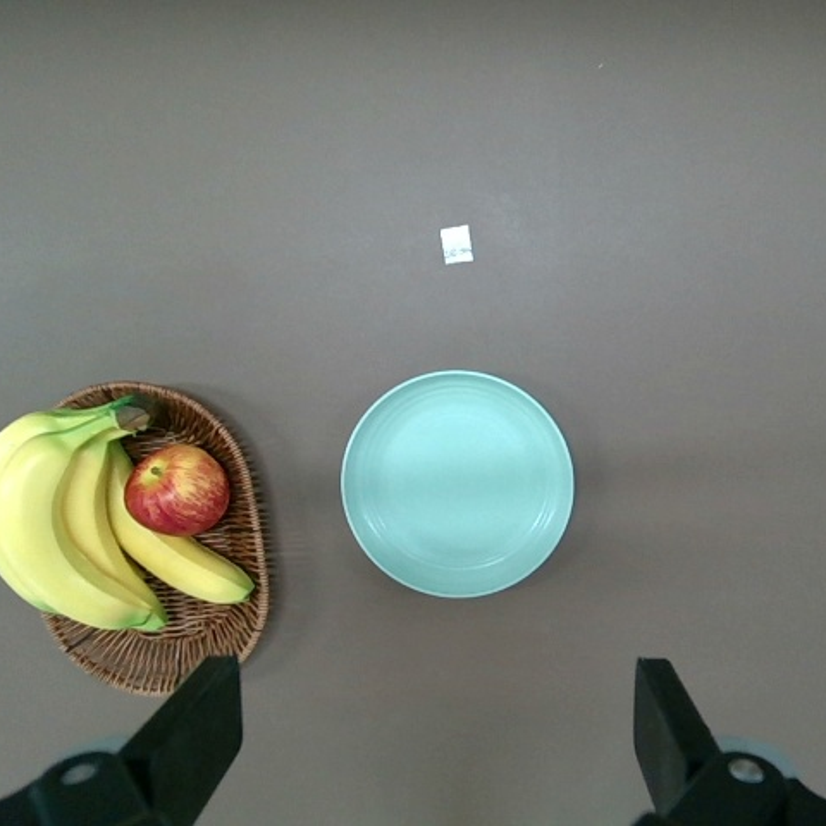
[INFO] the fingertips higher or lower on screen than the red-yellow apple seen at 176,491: lower
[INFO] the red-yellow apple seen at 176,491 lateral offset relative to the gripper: 230 millimeters left
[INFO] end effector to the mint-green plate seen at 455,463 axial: 422 millimeters
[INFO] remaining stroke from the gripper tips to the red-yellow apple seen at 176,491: 355 millimeters
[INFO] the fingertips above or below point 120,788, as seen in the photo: above
